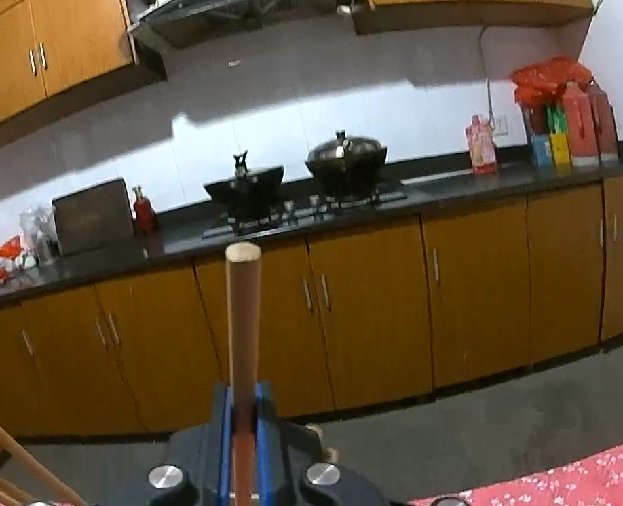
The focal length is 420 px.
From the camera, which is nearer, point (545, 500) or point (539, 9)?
point (545, 500)

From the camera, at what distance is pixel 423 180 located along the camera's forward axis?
175.3cm

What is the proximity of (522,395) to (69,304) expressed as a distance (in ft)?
5.756

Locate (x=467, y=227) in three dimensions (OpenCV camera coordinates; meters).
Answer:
(0.529, -0.093, 1.338)

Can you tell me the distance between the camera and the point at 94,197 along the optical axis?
177.6cm

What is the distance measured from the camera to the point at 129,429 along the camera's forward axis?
1.484 m

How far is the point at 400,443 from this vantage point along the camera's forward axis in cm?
131.8

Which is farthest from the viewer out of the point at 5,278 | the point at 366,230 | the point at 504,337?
the point at 5,278

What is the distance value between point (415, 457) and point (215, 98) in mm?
1653

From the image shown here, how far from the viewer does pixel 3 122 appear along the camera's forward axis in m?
1.382

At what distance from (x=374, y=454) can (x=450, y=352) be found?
1.501 ft

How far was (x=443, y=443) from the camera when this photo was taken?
49.80 inches

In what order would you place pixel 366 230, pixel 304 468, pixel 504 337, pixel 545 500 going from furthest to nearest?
pixel 504 337 > pixel 366 230 > pixel 545 500 > pixel 304 468

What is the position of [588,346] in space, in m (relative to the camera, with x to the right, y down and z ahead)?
(1.209, 0.355, 1.469)

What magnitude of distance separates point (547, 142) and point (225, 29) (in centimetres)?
148.8

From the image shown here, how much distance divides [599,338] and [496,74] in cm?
126.9

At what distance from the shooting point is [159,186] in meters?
1.824

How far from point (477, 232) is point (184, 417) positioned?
1.274m

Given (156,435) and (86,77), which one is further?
(156,435)

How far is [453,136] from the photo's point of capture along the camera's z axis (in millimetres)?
1816

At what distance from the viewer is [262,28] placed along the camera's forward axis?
1696 mm

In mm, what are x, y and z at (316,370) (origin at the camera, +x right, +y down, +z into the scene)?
(24, 411, 1440)

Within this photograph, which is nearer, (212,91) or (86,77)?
(86,77)
